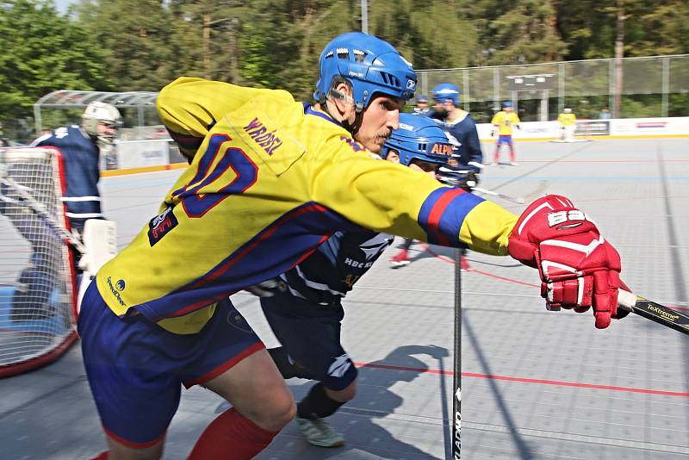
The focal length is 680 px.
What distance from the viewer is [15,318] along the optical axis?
5207mm

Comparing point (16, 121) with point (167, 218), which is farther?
point (16, 121)

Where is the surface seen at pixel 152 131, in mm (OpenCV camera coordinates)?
(-6446, -3317, 22812)

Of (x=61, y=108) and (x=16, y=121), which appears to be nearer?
(x=61, y=108)

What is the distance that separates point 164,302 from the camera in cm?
204

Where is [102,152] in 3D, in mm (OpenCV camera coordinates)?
(-2027, -647, 5691)

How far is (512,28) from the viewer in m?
45.4

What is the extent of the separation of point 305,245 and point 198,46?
2009 inches

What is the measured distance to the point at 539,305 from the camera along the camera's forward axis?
6211 mm

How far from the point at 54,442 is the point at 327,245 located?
6.38ft

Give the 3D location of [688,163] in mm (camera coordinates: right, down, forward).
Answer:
(9053, -1756, 17844)

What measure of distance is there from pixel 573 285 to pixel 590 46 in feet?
159

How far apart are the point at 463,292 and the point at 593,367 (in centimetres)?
224

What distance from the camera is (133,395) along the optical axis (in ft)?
7.02

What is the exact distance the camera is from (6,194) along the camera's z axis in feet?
16.3

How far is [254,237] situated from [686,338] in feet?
14.3

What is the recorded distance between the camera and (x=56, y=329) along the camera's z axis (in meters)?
5.23

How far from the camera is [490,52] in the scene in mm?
47344

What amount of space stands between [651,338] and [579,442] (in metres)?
1.92

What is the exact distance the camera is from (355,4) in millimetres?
42656

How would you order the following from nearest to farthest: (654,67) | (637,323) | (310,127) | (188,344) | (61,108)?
(310,127) < (188,344) < (637,323) < (61,108) < (654,67)

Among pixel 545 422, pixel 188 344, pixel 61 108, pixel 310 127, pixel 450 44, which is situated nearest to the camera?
pixel 310 127
